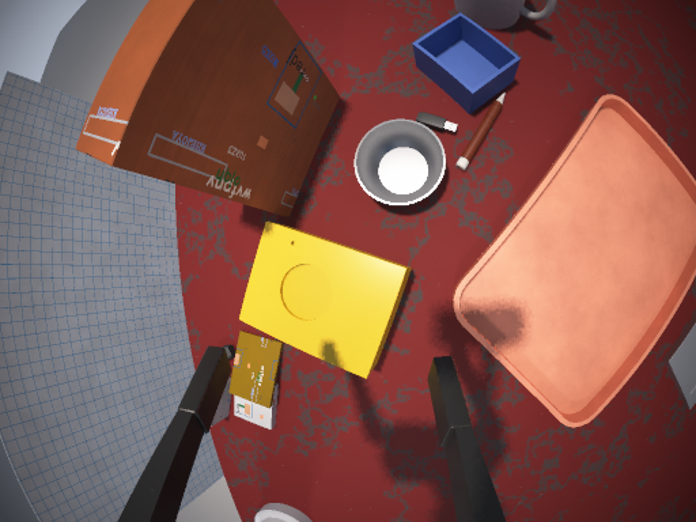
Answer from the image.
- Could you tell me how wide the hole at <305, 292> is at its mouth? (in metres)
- 0.050m
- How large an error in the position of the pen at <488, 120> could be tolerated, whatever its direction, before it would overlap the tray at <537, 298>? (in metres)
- 0.062m
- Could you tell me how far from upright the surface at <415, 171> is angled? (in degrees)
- 90°
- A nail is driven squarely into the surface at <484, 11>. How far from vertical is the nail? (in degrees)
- 86°
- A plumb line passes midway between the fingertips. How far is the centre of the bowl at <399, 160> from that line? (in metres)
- 0.139m
